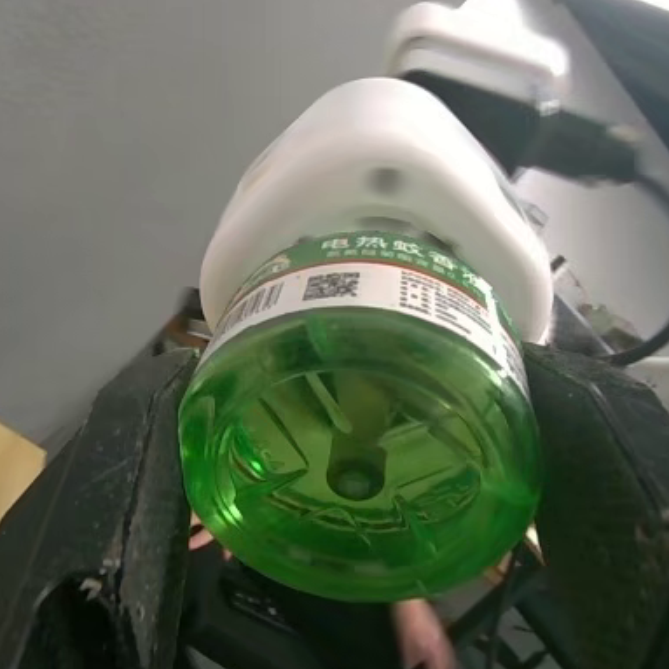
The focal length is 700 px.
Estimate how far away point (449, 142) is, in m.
0.115
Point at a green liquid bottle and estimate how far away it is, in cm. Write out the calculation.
Position in the image: (358, 437)
Endpoints: (327, 237), (382, 599)
Apparent size = sqrt((382 - 327)**2 + (599 - 237)**2) = 366 px
Real size ~ 4.6 cm
Depth = focal length * real size / apparent size = 700 * 4.6 / 366 = 8.8 cm
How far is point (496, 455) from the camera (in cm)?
7.8
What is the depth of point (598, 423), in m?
0.071
